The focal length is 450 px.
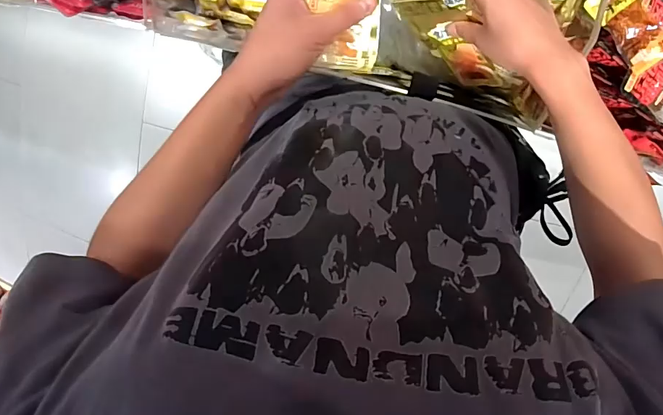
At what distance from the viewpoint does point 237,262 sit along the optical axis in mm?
241

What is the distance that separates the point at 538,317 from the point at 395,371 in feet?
0.30

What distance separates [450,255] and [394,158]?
0.346 ft

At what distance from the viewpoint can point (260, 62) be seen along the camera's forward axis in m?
0.34

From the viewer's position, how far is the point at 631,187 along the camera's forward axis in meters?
0.32

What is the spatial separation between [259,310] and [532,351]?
142 millimetres

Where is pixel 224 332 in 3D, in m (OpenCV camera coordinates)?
(-0.051, 0.061, 0.203)

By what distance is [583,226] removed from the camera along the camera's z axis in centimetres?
36.3

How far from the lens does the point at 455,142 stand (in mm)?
411

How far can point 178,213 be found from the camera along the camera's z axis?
1.148 ft

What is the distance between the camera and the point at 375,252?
0.27 m

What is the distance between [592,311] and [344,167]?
23.3cm

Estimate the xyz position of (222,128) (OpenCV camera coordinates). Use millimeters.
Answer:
(-89, -63, 348)

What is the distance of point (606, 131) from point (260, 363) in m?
0.33

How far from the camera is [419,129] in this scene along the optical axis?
1.257 feet

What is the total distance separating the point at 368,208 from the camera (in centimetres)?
30.3

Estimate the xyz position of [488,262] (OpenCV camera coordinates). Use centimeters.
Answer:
(9.9, 3.7, 26.9)

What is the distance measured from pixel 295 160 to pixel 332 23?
0.12 meters
